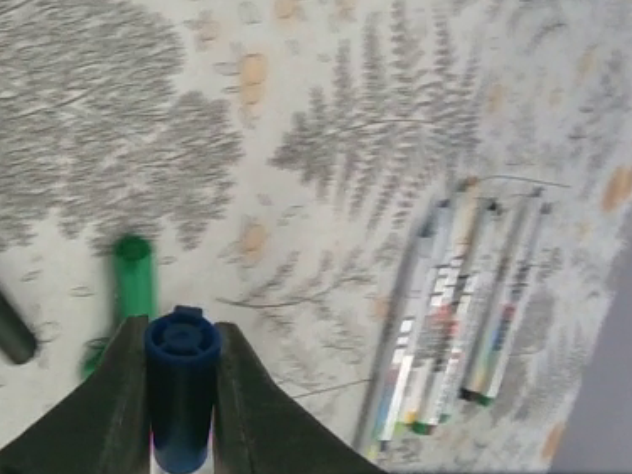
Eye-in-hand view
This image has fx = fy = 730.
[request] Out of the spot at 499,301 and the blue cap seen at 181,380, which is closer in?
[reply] The blue cap seen at 181,380.
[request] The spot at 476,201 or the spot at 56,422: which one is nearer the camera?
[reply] The spot at 56,422.
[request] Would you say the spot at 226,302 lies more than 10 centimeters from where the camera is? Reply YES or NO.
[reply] YES.
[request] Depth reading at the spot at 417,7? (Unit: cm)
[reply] 30.0 centimeters.
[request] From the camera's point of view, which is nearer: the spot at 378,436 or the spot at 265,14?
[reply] The spot at 265,14.
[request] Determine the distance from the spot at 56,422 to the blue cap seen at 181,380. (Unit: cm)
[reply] 3.3 centimeters.
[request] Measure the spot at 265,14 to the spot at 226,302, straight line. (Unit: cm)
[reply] 9.9 centimeters.
